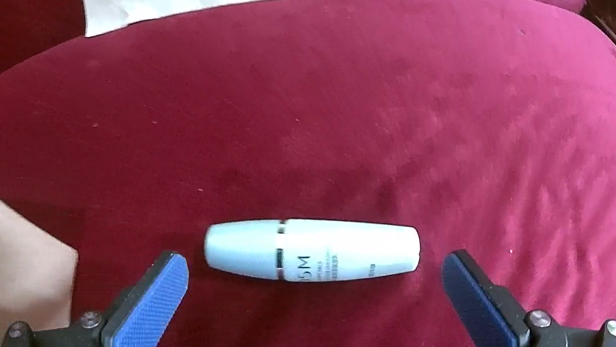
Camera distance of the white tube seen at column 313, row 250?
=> Estimated at 4.7in.
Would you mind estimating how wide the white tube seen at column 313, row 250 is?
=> Best guess: 1.0in.
